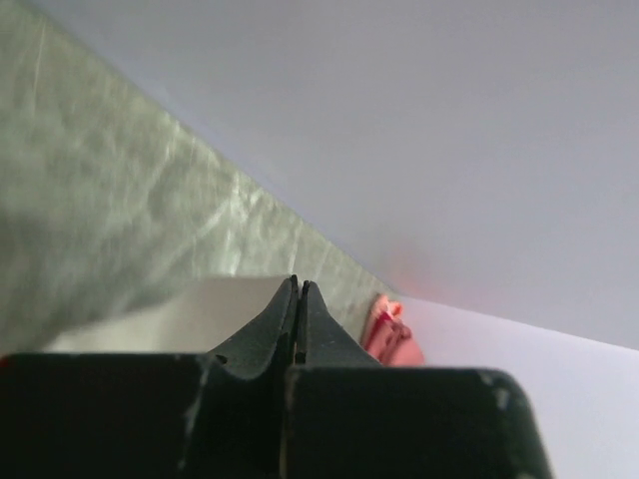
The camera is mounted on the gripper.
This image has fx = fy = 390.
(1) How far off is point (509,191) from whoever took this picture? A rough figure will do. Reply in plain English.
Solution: The photo places point (509,191) at a depth of 226 mm.
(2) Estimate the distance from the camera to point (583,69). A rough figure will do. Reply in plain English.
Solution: The range from the camera to point (583,69) is 125 mm.
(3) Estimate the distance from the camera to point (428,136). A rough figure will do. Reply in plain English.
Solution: The z-distance from the camera to point (428,136) is 189 mm.
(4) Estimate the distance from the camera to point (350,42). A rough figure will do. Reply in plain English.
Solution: In camera coordinates, point (350,42) has a depth of 139 mm.
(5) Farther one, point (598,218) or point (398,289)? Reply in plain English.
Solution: Measured from the camera, the farther of point (598,218) and point (398,289) is point (398,289).
